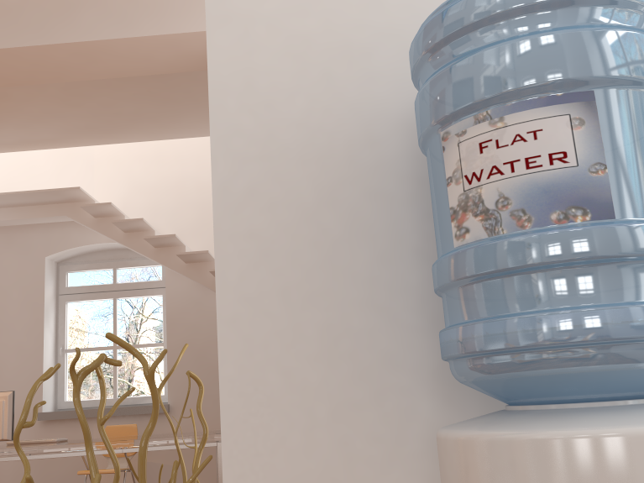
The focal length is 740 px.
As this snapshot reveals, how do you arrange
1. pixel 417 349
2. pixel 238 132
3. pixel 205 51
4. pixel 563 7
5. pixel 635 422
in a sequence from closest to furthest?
pixel 635 422
pixel 563 7
pixel 417 349
pixel 238 132
pixel 205 51

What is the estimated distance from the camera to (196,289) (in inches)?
308

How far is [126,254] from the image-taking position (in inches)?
326

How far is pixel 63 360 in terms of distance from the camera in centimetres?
803

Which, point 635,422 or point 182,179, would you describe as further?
point 182,179

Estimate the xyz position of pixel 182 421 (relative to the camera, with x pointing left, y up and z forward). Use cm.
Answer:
(141, -182, 755)

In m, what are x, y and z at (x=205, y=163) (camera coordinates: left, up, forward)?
(1.28, 0.86, 8.10)

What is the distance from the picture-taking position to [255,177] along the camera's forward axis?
1380 millimetres

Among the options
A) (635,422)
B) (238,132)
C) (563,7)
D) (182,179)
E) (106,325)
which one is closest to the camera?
(635,422)

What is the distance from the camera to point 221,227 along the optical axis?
4.47 ft

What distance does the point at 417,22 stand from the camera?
144 centimetres

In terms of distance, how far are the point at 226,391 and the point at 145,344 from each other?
23.0 feet

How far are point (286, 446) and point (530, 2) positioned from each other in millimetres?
802

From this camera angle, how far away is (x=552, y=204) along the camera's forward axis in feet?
3.02

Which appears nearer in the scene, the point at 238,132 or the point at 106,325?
the point at 238,132

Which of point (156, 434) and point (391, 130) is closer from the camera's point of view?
point (391, 130)

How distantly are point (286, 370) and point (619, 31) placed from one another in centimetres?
75

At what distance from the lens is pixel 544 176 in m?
0.93

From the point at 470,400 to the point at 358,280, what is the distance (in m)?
0.28

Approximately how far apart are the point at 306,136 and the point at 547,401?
669mm

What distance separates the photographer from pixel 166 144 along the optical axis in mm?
8159

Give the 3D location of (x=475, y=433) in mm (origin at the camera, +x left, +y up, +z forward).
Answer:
(-188, -235, 927)

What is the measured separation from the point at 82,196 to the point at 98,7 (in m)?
3.29
